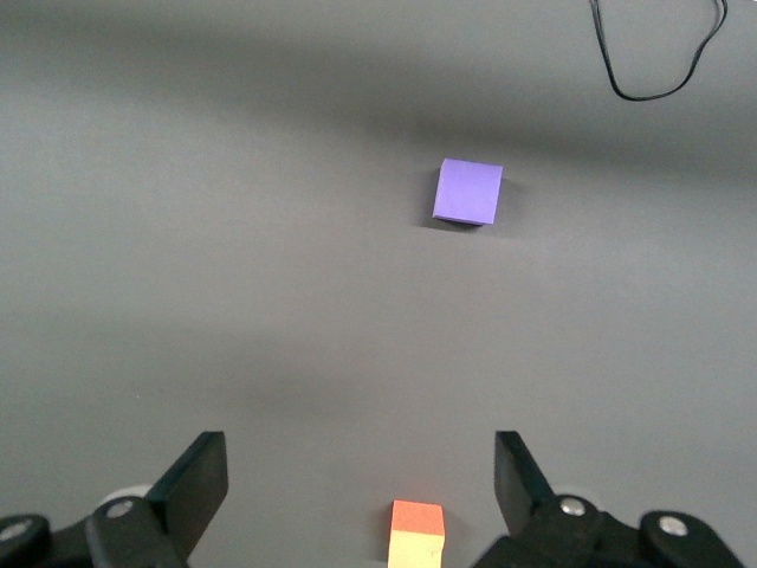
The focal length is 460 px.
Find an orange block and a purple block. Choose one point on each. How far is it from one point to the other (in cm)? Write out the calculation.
Orange block: pixel (415, 531), depth ≈ 51.9 cm
Purple block: pixel (467, 192), depth ≈ 47.8 cm
Offset across the image ≈ 38.2 cm
Depth offset = 51.9 - 47.8 = 4.1 cm
Total distance = √(offset across the image² + depth offset²) = √(38.2² + 4.1²) = 38.4 cm
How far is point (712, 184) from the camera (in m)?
0.518
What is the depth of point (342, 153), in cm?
54.0
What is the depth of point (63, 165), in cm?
56.2
